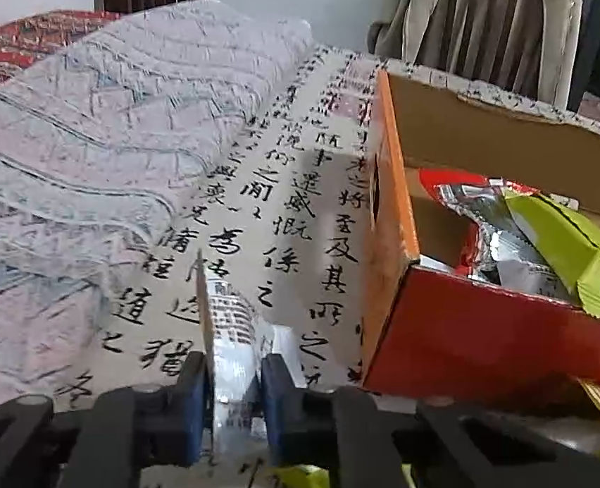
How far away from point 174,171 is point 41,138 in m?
0.10

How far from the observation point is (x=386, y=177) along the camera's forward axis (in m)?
0.24

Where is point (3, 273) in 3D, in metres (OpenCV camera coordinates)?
(-0.143, 0.015, 0.226)

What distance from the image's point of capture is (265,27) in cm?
55.5

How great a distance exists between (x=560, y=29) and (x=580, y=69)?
832 mm

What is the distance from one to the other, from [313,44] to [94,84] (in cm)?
32.6

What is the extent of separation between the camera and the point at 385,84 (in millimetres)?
324

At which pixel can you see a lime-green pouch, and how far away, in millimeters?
(590, 261), 187 millimeters

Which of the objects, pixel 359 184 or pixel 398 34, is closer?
pixel 359 184

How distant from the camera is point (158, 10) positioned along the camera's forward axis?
1.855 feet

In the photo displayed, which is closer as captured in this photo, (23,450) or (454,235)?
(23,450)

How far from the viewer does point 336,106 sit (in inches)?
18.53

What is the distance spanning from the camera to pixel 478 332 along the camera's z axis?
188 mm

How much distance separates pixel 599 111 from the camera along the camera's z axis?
3.01 meters

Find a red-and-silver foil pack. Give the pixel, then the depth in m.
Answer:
[477,205], 0.297 m

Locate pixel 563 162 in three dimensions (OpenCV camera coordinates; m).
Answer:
(0.208, -0.062, 0.374)

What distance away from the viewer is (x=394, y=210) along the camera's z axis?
0.699 ft

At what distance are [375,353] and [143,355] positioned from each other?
0.10m

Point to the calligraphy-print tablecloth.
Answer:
(245, 205)

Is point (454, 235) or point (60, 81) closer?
point (454, 235)

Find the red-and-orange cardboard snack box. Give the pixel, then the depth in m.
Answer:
(527, 353), 0.192 m
